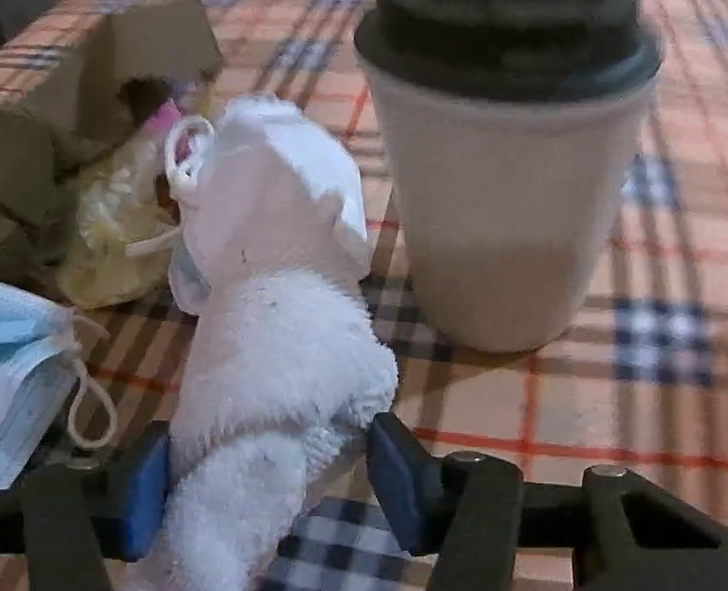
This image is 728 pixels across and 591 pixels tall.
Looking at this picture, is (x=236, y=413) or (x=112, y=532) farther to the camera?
(x=236, y=413)

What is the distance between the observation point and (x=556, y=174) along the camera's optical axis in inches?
6.24

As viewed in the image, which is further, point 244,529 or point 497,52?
point 497,52

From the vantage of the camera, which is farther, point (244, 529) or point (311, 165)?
point (311, 165)

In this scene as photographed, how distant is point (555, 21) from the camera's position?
0.134 meters

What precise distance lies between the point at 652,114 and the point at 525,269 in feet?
0.625

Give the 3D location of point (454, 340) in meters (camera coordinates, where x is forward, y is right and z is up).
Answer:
(0.225, 0.032, -0.015)

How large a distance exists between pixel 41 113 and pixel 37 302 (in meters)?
0.073

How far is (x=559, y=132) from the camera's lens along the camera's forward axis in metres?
0.148

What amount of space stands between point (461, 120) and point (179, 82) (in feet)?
0.390

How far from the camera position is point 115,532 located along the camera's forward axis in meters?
0.084

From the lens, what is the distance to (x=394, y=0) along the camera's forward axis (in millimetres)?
148

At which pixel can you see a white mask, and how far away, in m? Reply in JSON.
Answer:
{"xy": [282, 162], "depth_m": 0.230}

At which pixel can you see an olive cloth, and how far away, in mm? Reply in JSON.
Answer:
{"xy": [53, 136], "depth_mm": 211}

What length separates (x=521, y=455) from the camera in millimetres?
196

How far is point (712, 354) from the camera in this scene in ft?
0.692

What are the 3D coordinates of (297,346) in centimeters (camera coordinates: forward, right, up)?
(11.9, -1.2, -0.9)

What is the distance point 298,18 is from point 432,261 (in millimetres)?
286

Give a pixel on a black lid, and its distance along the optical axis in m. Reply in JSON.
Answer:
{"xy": [509, 31], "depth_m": 0.135}

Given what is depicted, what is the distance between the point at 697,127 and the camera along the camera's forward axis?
0.307 meters
